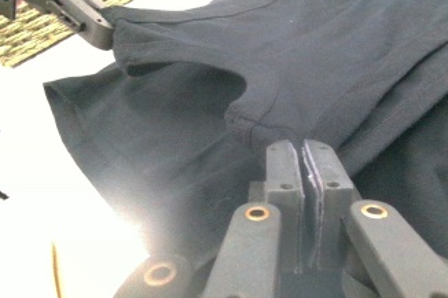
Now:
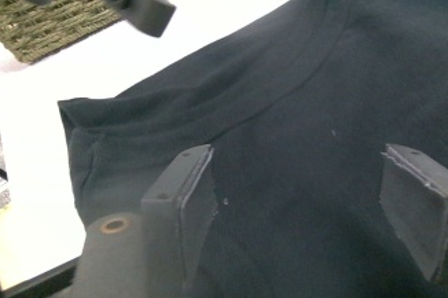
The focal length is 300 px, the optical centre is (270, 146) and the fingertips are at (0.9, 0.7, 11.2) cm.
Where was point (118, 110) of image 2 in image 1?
[91, 81]
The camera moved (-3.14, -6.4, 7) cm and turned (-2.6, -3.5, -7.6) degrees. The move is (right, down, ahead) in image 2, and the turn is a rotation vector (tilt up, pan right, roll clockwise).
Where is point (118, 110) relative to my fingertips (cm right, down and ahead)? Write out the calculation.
Match in image 1: (91, 81)
Lens distortion: small
With the camera's turn undone = (91, 81) rotated by (2.6, 3.5, 7.6) degrees = (124, 47)
Shift in y = 47 - 110 = -63 px
Pixels from centre = 47 - 146 = -99 px
Depth = (focal length × move down - pixels from centre × move ahead) / shift = (300 × (-6.4) - (-99) × 7) / (-63) = (-1920 - (-693)) / (-63) = -1227 / (-63) = 19.5 cm
Right of the camera = (x - centre x) × depth / focal length = (118 - 270) × 19.5 / 300 = -9.9 cm
Down from the camera = (y - centre y) × depth / focal length = (110 - 146) × 19.5 / 300 = -2.3 cm
From the fingertips = (right, down, depth) - fingertips = (-9.9, -2.3, 19.5) - (0.9, 0.7, 11.2) = (-10.8, -3.0, 8.3) cm
Is that point where the fingertips would close? no
